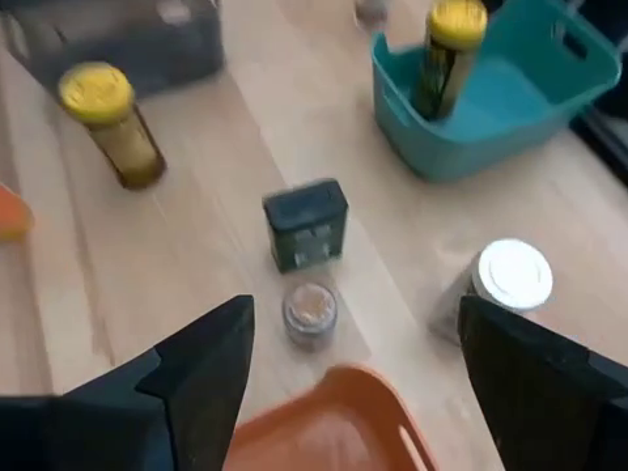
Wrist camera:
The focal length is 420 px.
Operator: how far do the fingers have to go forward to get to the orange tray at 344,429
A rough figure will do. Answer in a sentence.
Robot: Along where the gripper points, the separation between its tips and the orange tray is 14 cm.
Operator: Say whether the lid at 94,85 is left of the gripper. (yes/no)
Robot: yes
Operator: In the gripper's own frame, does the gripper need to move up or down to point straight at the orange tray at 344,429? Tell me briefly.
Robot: It's down in the gripper's frame.
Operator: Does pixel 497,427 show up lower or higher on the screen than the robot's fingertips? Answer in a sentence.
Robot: In the picture, pixel 497,427 appears lower than the robot's fingertips.
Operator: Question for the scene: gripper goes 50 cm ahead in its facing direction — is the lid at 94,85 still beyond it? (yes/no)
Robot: no
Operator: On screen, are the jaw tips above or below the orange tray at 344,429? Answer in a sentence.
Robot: In the photo, the jaw tips are above the orange tray at 344,429.
